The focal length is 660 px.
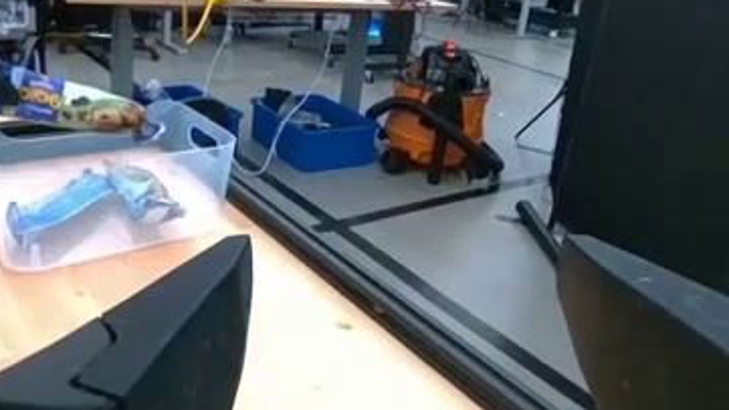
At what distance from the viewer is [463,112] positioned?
112.55 inches

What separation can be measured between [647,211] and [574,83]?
0.648 m

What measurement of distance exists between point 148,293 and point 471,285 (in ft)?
7.057

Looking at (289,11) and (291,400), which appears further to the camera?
(289,11)

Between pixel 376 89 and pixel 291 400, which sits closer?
pixel 291 400

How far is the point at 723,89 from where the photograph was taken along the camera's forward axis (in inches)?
73.22

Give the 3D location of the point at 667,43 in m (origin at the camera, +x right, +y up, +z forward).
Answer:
(0.961, 0.515, 2.058)

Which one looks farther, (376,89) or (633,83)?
(376,89)

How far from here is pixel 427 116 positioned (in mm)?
2811

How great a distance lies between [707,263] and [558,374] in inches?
22.57

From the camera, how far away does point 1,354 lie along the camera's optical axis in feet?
1.281

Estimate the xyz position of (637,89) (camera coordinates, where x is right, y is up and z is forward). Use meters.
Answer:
(0.918, 0.391, 2.199)

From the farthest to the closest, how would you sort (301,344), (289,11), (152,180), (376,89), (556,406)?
(376,89), (289,11), (152,180), (301,344), (556,406)

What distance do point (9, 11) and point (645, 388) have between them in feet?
7.459

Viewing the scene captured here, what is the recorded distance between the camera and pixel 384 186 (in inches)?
111.10

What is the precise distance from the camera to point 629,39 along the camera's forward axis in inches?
87.78

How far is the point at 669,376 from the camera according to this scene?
7.9 cm

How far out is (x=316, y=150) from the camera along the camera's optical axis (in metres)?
2.840

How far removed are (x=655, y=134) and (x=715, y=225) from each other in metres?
0.363

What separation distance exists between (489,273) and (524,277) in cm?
11.8

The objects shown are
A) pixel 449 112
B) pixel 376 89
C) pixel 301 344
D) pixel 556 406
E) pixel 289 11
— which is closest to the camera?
pixel 556 406

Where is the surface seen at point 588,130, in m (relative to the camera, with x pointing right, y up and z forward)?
(0.841, 0.284, 2.462)

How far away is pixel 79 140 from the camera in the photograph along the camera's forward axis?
0.575 meters
